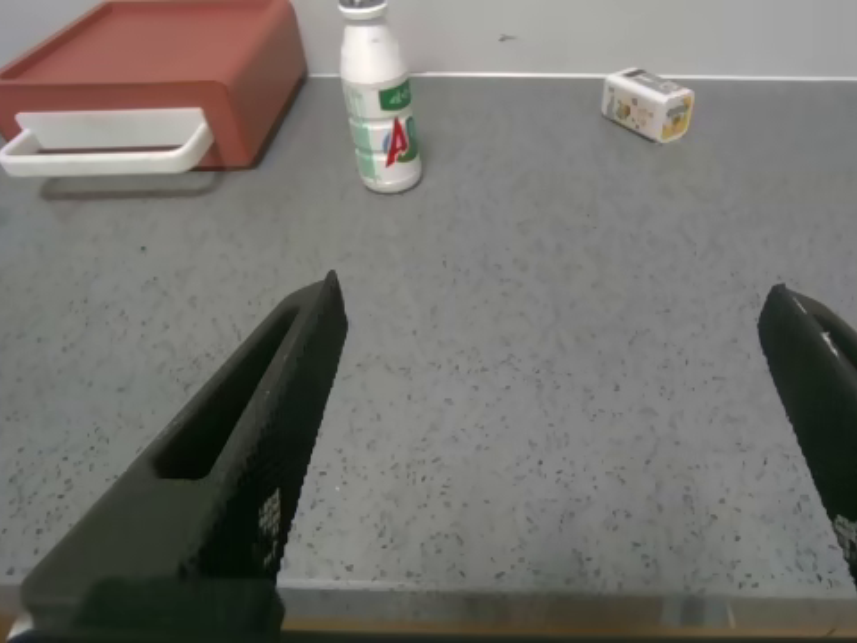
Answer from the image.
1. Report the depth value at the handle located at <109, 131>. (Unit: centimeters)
46.8 centimeters
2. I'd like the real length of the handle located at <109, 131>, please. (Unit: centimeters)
15.6 centimeters
